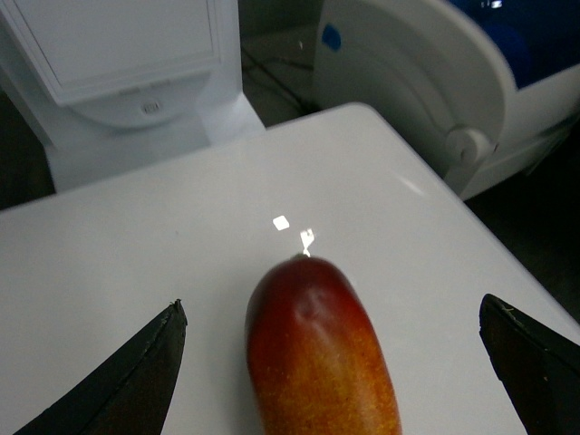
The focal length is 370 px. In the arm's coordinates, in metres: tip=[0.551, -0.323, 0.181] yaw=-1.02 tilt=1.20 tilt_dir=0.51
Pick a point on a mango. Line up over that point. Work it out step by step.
Mango: pixel (317, 363)
Going straight down, the gripper lands at: (313, 367)
Gap right in the image ≈ 0.002 m
Gap up in the image ≈ 0.001 m
Image right, in the arm's axes = (cos(yaw), sin(yaw)) = (cos(-1.02), sin(-1.02)) = (0.523, -0.852)
Image up, in the arm's axes = (-sin(yaw), cos(yaw)) = (0.852, 0.523)
Move = gap right × image right + gap up × image up = 0.002 × (0.523, -0.852) + 0.001 × (0.852, 0.523) = (0.002, -0.001) m
Target = tip + move = (0.551, -0.323) + (0.002, -0.001) = (0.553, -0.324) m
Length of the move = √(0.002² + (-0.001)²) = 0.002 m
Lined up before the move (within 0.02 m)? 0.002 < 0.02, so yes
